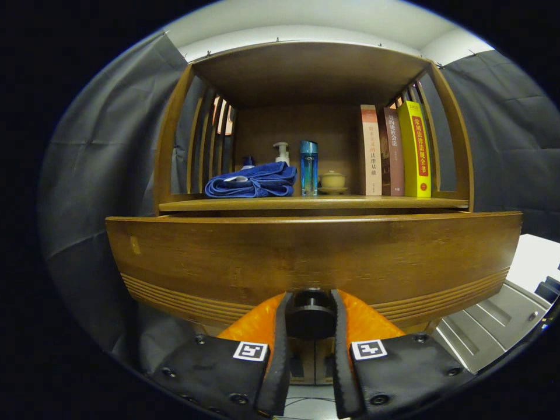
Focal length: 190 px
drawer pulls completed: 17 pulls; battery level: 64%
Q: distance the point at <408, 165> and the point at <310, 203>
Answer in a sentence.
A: The 3D distance between the point at <408, 165> and the point at <310, 203> comes to 0.316 m.
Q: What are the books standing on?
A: A wooden shelf
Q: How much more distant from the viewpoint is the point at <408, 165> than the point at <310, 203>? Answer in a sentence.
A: Taking the point at <310, 203> as the reference, the point at <408, 165> is farther away by 0.119 m.
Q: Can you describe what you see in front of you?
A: My gripper is at the front of a wooden drawer, below a shelf holding a folded cloth, bottles, a small cup and some upright books.
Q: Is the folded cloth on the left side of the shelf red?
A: No, the folded cloth is blue.
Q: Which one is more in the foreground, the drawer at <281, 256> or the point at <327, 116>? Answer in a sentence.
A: Looking at the drawer at <281, 256> and the point at <327, 116>, the camera sits closer to the drawer at <281, 256>.
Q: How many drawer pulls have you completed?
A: I have completed 17 drawer pulls.
